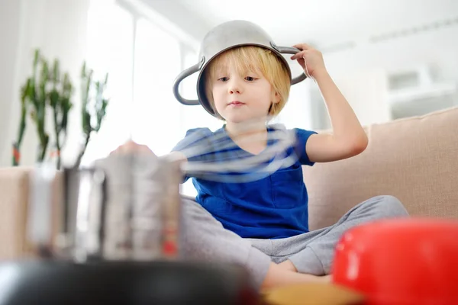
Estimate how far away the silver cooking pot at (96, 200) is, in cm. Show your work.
Opposite edges: (29, 207), (179, 207)
True span ≈ 13.8 cm
Span in the image = 179 - 29 = 150 px
Focal length ≈ 440 px
Distance from the camera = focal length * true span / span in the image = 440 * 13.8 / 150 = 40.5 cm
